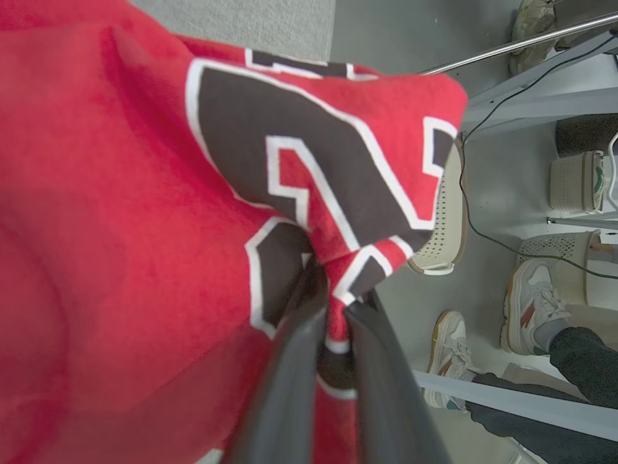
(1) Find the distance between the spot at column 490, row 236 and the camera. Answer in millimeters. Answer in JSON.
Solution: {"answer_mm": 1199}
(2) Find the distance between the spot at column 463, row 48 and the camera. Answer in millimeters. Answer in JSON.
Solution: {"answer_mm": 1059}
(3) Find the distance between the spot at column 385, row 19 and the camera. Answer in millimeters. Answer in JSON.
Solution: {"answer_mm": 837}
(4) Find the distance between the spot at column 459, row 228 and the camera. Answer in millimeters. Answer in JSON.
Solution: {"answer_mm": 816}
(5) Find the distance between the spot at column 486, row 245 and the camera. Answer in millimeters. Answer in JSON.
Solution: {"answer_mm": 1193}
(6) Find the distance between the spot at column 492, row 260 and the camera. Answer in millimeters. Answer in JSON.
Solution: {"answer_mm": 1214}
